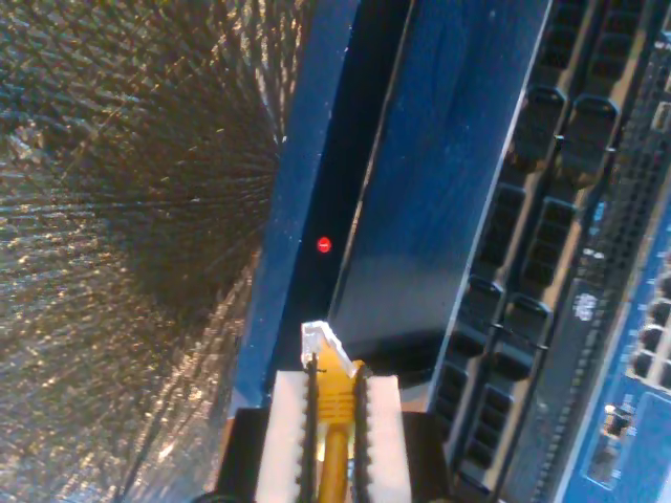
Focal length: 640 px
**How far into the scene is the small red light located at (325, 245), counting from the camera?
a) 45.6 cm
b) 178.1 cm
c) 113.1 cm
d) 71.9 cm**
a) 45.6 cm

**What is the depth value of pixel (539, 275)?
a) 18.5 cm
b) 34.2 cm**
b) 34.2 cm

**Which has more distance from the camera: pixel (230, 264) or pixel (7, 22)?
a) pixel (7, 22)
b) pixel (230, 264)**
b) pixel (230, 264)

**Tell me how far into the scene pixel (394, 77) sits, measured from the camera.
a) 77.1 cm
b) 42.3 cm
c) 23.2 cm
d) 12.7 cm**
b) 42.3 cm

